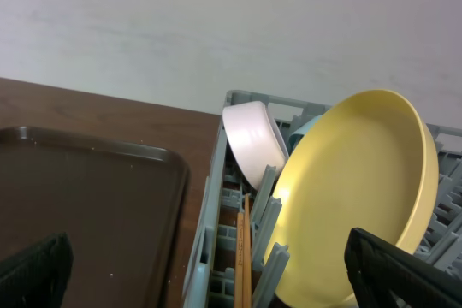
Is it a move to the right to line the TCP up with the black tray at pixel (32, 183)? Answer: No
Give me the depth of the black tray at pixel (32, 183). Tell me briefly. Answer: Roughly 34.7 cm.
